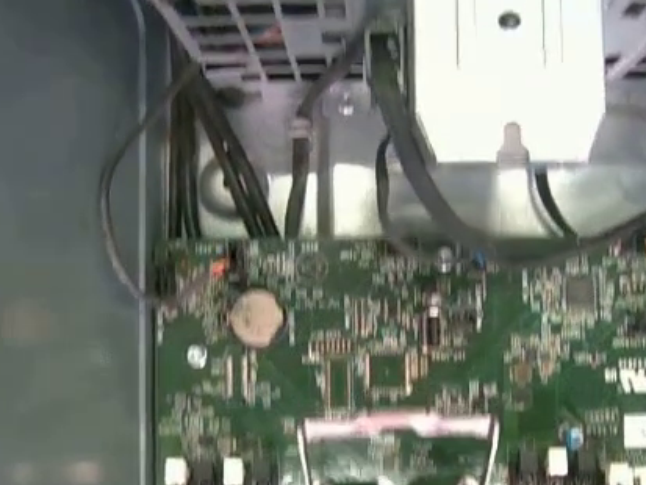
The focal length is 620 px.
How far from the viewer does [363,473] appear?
8.98 inches

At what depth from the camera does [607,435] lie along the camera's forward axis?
0.22 metres

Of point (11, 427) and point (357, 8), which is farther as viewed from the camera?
point (357, 8)

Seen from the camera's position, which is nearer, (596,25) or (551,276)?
(596,25)

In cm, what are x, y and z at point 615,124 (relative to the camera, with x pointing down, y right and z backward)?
(-4.9, 12.1, -25.0)

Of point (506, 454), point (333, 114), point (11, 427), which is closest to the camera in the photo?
point (11, 427)

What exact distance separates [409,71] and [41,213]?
0.340 ft

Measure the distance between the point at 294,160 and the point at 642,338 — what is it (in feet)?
0.51

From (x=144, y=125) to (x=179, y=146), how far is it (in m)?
0.04

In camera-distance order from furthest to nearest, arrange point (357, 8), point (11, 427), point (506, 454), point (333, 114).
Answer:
point (333, 114) → point (506, 454) → point (357, 8) → point (11, 427)

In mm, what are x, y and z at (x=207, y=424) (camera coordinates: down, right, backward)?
(70, -44, -236)

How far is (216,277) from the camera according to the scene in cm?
24.2

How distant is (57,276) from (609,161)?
0.21 meters

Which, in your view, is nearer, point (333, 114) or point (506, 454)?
point (506, 454)

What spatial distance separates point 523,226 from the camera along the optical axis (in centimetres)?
24.7

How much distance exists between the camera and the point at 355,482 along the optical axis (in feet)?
0.75

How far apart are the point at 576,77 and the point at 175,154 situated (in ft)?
0.54

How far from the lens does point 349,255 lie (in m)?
0.24

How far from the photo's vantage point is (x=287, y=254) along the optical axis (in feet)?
0.79

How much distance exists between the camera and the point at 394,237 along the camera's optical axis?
23.9 cm

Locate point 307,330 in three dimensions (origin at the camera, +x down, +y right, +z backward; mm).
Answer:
(34, -6, -237)

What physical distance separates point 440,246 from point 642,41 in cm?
10.0

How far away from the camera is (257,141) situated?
263 mm
